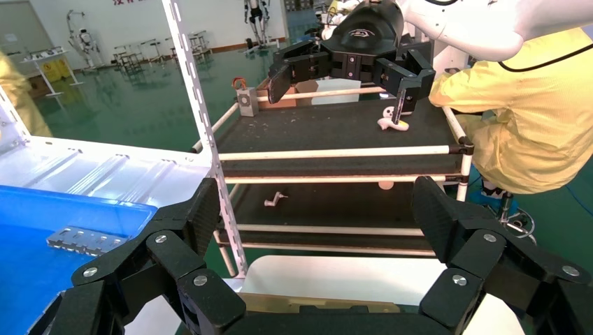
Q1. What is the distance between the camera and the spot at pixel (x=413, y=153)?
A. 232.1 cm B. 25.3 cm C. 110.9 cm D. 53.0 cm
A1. C. 110.9 cm

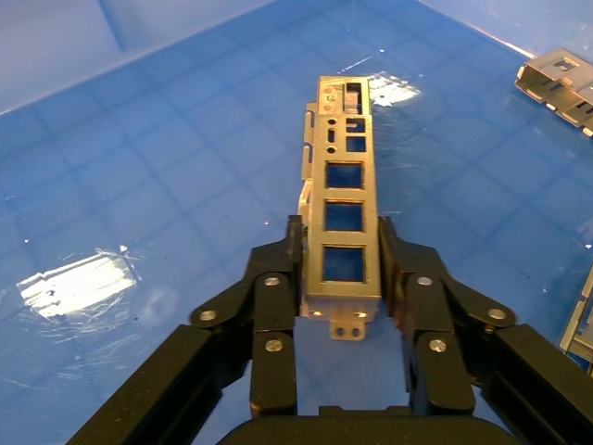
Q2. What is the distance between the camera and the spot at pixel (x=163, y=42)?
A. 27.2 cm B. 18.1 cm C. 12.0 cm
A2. A. 27.2 cm

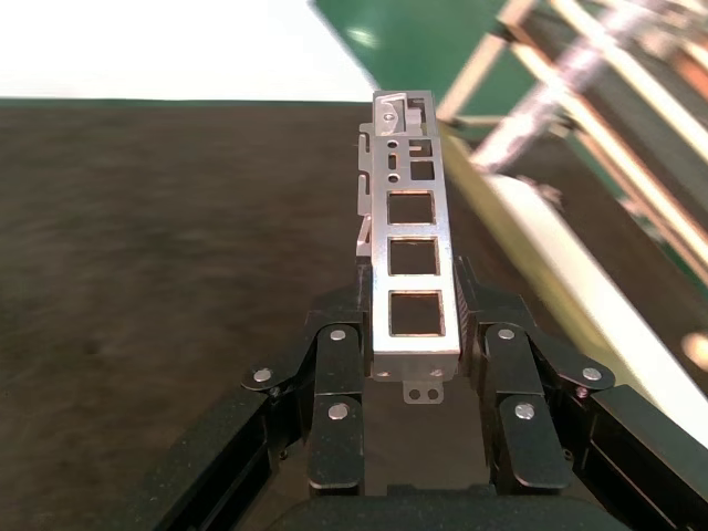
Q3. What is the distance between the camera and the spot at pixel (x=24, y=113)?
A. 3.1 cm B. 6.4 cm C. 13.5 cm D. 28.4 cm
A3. D. 28.4 cm

